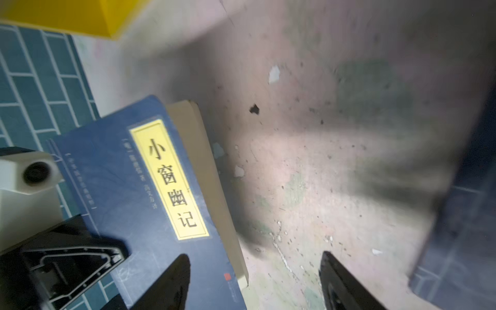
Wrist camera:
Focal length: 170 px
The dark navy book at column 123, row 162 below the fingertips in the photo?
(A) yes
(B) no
B
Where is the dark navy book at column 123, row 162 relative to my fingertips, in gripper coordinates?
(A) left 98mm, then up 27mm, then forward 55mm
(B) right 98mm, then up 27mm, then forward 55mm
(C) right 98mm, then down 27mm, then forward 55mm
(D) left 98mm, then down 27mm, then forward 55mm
A
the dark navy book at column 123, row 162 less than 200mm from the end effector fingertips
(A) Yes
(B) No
A
